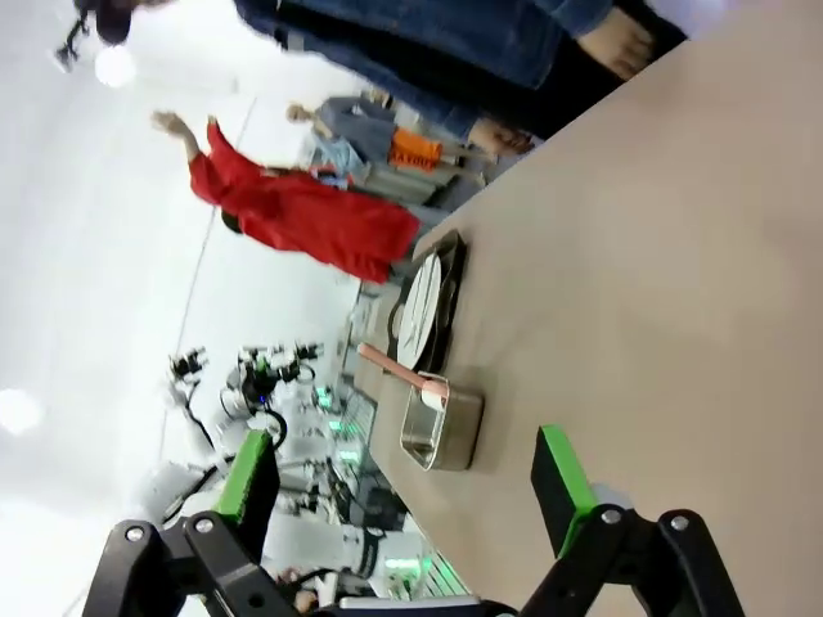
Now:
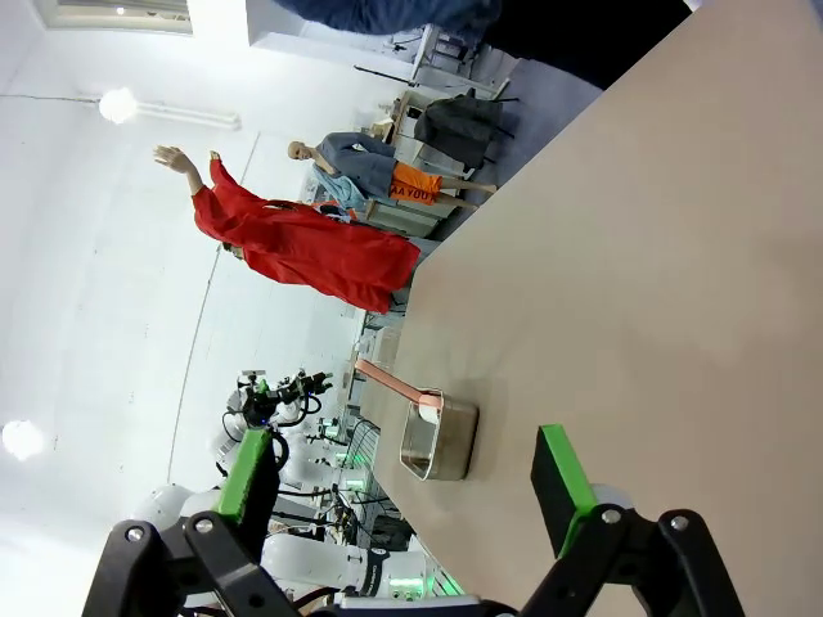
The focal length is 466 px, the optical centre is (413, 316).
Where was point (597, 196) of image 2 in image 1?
[620, 186]
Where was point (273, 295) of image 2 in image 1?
[268, 262]
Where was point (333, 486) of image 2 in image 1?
[327, 459]
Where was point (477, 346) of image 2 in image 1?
[483, 331]
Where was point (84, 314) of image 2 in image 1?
[77, 282]
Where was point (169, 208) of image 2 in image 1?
[163, 175]
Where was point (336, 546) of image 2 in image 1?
[331, 524]
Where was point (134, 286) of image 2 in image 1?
[128, 253]
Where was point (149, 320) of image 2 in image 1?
[143, 288]
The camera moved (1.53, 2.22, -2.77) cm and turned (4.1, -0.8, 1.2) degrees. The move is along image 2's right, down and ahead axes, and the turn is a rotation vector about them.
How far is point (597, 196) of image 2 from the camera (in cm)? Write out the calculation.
In image 1: (620, 186)
Lens distortion: too large to triangulate
Estimated depth ≈ 43.8 cm
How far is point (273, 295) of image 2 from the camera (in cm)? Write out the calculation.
In image 1: (268, 262)
Lens distortion: small
Without the rotation = (268, 262) rotated by (-4.1, 0.8, -1.2) degrees = (275, 299)
Parallax in y = 299 - 295 = 4 px, too small to triangulate
Estimated depth ≈ 455.3 cm
